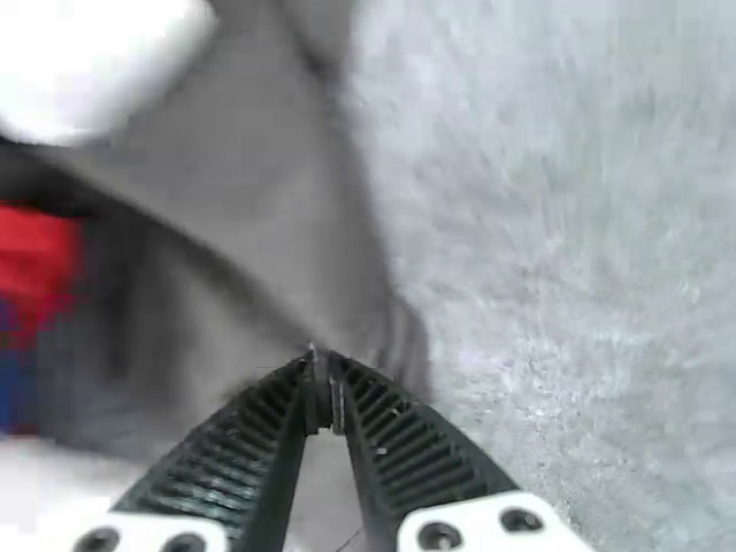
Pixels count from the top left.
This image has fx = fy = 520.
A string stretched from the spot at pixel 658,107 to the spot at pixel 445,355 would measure 92 mm.
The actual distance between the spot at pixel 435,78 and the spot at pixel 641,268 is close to 81 mm.
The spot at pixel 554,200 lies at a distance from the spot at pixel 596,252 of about 20 mm.
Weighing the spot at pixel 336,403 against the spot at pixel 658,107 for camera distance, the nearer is the spot at pixel 336,403.
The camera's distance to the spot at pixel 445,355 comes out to 165 mm.
